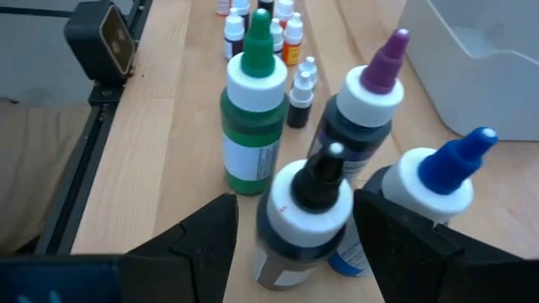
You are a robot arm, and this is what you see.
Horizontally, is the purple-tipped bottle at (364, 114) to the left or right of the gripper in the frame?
Right
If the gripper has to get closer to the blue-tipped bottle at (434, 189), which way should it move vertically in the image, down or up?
Up
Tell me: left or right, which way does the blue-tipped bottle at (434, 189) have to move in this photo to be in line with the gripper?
Left
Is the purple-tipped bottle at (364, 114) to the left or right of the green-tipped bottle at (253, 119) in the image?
Right
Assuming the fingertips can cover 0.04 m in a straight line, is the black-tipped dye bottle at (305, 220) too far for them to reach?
No
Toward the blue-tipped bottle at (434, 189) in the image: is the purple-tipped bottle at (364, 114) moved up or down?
Down
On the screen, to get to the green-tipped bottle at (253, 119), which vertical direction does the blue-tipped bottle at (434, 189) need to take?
Up
